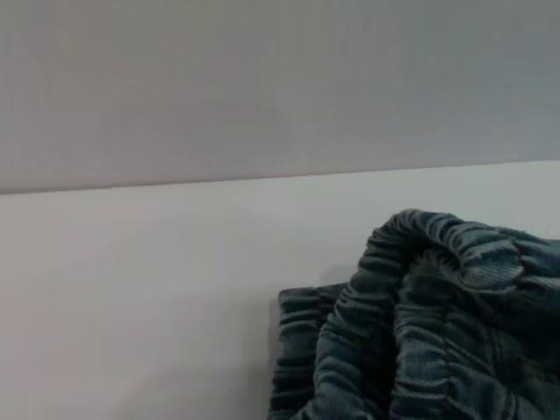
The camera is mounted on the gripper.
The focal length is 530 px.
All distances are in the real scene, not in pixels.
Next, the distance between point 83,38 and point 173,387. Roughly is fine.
About 7 inches
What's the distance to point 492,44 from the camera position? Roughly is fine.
About 12 inches
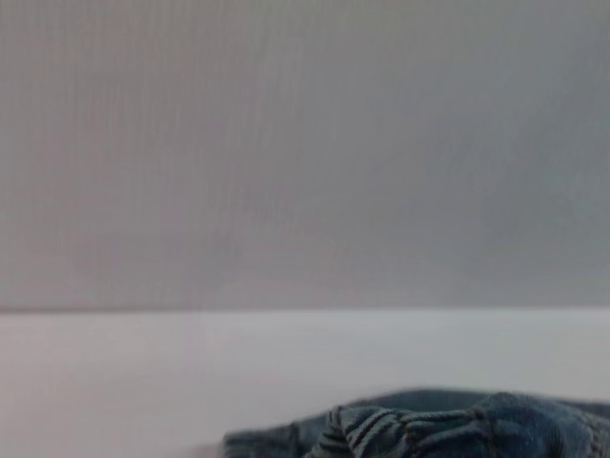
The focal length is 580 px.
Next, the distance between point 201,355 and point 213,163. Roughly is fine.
About 6 inches
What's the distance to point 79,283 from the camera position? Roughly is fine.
About 17 inches
